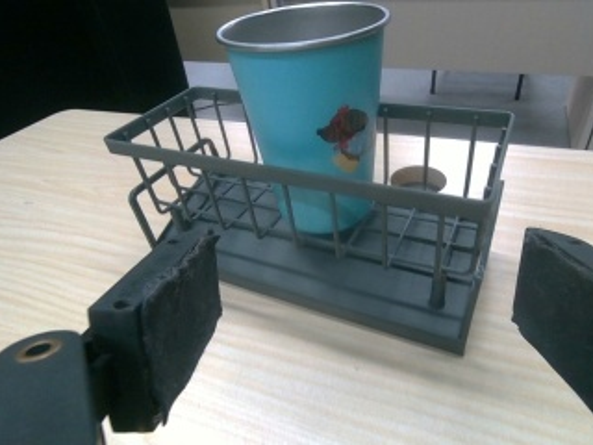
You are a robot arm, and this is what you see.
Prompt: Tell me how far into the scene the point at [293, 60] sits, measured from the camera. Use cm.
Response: 17.2 cm.

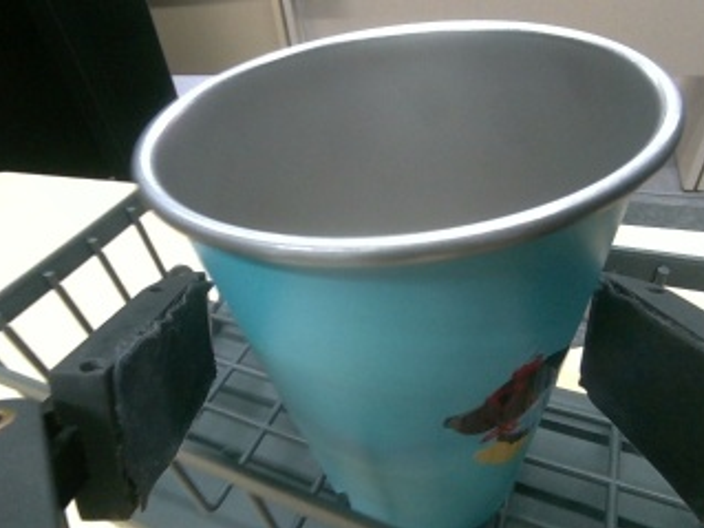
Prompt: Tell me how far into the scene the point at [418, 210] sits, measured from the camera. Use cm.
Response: 13.7 cm.

